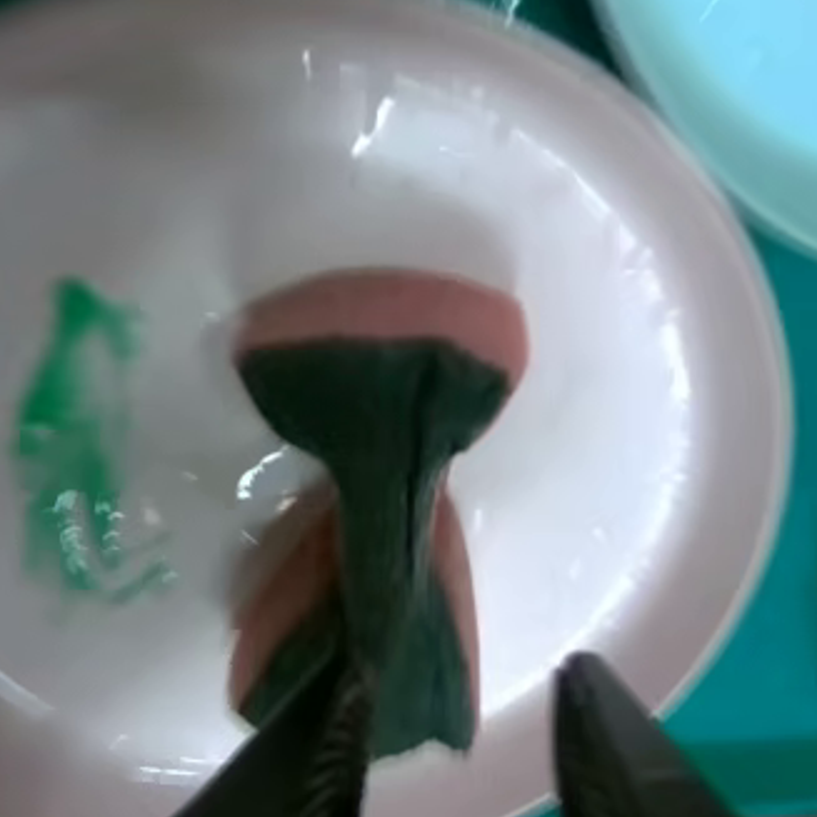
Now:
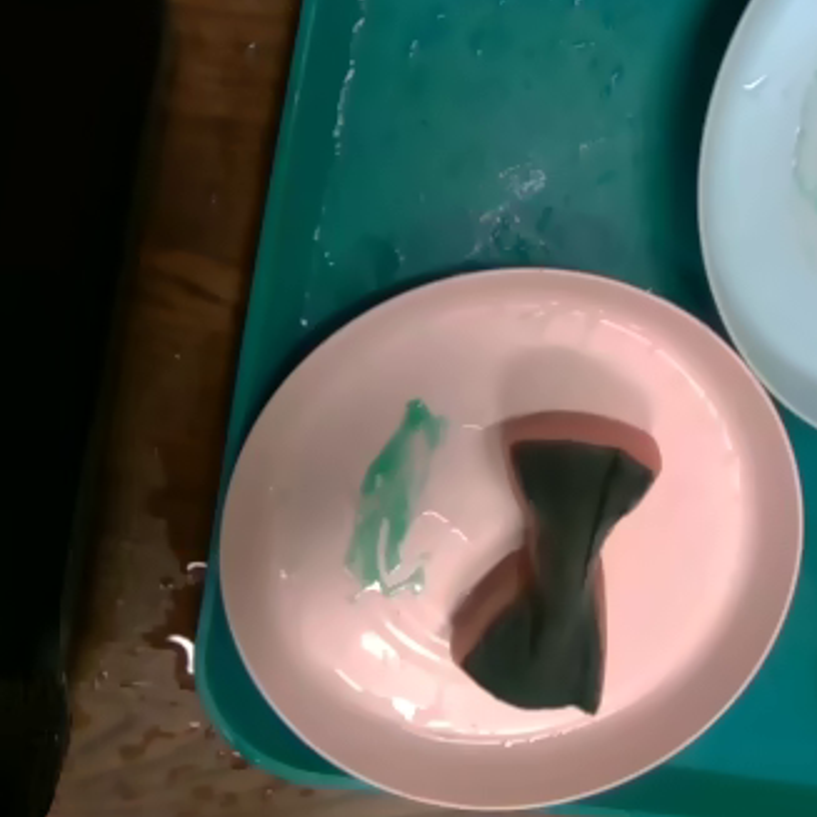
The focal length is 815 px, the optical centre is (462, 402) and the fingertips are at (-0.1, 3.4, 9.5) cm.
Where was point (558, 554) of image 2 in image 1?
[356, 541]
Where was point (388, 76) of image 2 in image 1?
out of view
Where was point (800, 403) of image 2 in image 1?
[781, 203]
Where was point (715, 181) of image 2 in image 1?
out of view
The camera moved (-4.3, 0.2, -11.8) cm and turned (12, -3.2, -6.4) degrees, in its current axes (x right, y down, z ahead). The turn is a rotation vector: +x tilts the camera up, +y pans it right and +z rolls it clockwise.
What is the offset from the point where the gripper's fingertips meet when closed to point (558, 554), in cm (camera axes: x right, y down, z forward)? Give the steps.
In image 1: (356, 541)
Lens distortion: small
With the camera's turn undone = (356, 541) rotated by (-12, 3.2, 6.4) degrees = (372, 713)
Shift in x = 372 − 558 = -186 px
Pixels from centre = 372 − 462 = -90 px
Depth = (focal length × move right − pixels from centre × move ahead) / shift = (815 × (-4.3) − (-90) × (-11.8)) / (-186) = (-3504.5 − 1062) / (-186) = -4566.5 / (-186) = 24.6 cm
Right of the camera = (x − centre x) × depth / focal length = (558 − 462) × 24.6 / 815 = 2.9 cm
Down from the camera = (y − centre y) × depth / focal length = (554 − 402) × 24.6 / 815 = 4.6 cm
From the fingertips = (right, down, depth) − fingertips = (2.9, 4.6, 24.6) − (-0.1, 3.4, 9.5) = (3.0, 1.2, 15.1) cm
Is that point where the fingertips would close? no
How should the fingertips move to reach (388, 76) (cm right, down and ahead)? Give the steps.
In image 1: out of view, so can't triangulate
Estimated depth ≈ 23.9 cm
Right of the camera = (x − centre x) × depth / focal length = (388 − 462) × 23.9 / 815 = -2.2 cm
Down from the camera = (y − centre y) × depth / focal length = (76 − 402) × 23.9 / 815 = -9.6 cm
From the fingertips = (right, down, depth) − fingertips = (-2.2, -9.6, 23.9) − (-0.1, 3.4, 9.5) = (-2.1, -13.0, 14.4) cm
Is that point where the fingertips would close? no
